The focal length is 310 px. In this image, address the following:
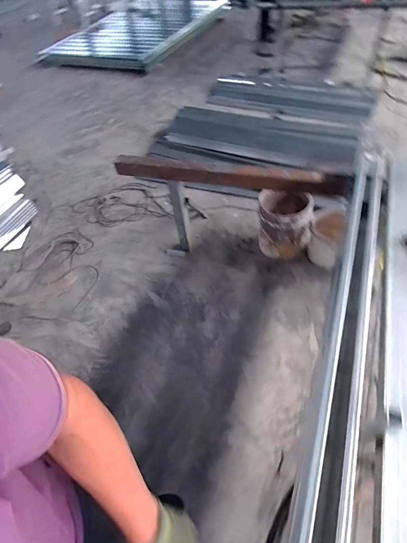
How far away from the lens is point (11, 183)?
2234mm

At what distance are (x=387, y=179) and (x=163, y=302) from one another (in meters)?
1.29

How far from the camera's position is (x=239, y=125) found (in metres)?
2.56

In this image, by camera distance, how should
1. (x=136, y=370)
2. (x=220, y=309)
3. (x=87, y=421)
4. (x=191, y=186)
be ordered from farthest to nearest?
(x=191, y=186) > (x=220, y=309) > (x=136, y=370) > (x=87, y=421)

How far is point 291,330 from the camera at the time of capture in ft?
5.31

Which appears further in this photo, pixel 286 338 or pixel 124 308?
pixel 124 308

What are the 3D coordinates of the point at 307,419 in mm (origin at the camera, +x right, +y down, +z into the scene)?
(462, 654, 1362)

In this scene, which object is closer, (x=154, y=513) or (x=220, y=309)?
(x=154, y=513)

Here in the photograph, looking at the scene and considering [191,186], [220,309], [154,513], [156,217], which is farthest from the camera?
[156,217]

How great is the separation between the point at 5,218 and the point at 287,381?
209.1 cm

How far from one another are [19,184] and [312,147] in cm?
222.1

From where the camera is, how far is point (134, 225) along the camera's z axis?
2.33m

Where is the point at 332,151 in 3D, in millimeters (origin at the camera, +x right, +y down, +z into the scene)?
(898, -839, 2144)

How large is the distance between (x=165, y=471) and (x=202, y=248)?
52.71 inches

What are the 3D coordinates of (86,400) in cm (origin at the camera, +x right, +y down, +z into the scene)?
(-15.0, 16.6, 39.6)

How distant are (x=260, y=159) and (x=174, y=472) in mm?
2185

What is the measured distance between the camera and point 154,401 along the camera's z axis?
1467mm

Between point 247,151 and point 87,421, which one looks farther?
point 247,151

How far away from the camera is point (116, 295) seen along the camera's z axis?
74.65 inches

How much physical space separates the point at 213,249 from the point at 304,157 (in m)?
0.98

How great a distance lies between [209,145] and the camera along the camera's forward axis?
2.65 m

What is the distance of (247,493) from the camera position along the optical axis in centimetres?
124.2

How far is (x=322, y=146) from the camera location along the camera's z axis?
7.171 feet
